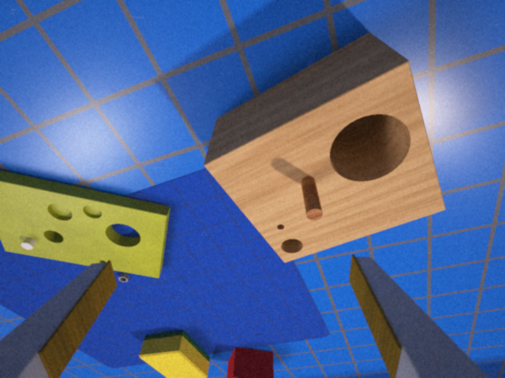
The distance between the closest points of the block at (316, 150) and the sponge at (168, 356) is 25.8 centimeters.
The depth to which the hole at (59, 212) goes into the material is 0.5 centimeters.
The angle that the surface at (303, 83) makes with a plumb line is 0°.
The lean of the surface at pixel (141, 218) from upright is 90°.
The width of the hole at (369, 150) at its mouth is 4.0 centimeters.
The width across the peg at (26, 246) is 1.0 centimeters.
